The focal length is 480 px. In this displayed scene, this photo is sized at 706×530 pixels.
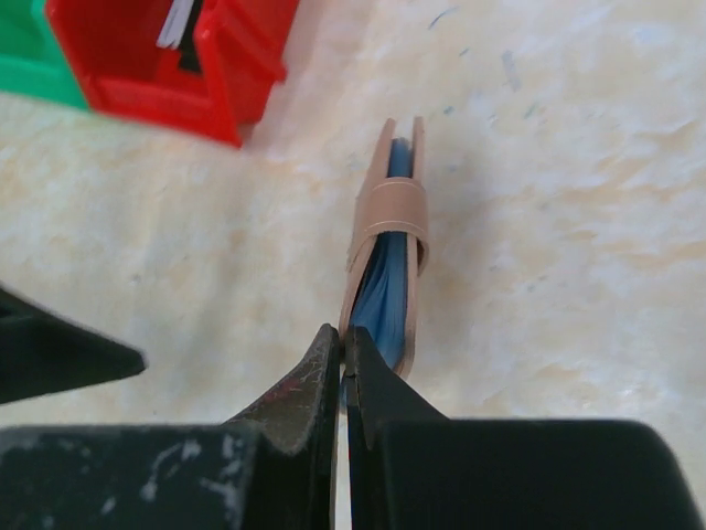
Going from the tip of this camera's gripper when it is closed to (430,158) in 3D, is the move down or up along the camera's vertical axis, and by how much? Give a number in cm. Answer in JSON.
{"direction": "up", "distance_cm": 8.1}

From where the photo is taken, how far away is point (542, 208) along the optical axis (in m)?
0.24

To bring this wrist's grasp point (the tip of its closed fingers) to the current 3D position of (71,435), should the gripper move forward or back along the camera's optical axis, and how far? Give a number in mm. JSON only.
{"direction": "back", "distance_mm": 115}

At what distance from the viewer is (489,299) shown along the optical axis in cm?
24.8

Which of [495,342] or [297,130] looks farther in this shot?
[297,130]

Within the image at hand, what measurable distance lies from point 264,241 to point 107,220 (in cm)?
13.0

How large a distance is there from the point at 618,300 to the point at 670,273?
26 mm

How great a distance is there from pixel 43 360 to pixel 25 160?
0.23 m

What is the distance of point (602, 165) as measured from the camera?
0.781 ft

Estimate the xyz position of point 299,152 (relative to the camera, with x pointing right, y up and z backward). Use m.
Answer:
(-0.033, 0.069, -0.297)

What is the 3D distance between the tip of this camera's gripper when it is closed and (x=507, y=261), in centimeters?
13.1

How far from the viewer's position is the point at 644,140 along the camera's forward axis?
23.3 cm

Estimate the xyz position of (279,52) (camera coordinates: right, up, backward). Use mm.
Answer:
(-46, 134, -302)

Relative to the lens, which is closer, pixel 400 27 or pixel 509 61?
pixel 509 61

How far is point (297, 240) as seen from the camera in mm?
290

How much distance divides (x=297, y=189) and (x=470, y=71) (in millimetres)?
121

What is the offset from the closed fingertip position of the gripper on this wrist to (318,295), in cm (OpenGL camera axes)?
(-1.8, 0.4, -13.2)

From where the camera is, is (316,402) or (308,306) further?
(308,306)

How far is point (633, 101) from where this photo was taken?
9.32 inches

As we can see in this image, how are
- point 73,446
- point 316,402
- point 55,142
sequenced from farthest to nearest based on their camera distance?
point 55,142 > point 316,402 > point 73,446

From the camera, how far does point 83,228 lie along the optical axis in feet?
1.14

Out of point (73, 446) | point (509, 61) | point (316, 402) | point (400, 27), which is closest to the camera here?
point (73, 446)

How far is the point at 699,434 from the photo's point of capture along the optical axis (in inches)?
8.25

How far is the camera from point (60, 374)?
0.23 m

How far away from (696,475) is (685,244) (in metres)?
0.10

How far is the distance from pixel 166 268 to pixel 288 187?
102 mm

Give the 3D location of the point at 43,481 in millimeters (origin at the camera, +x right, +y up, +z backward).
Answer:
(-20, -14, -31)
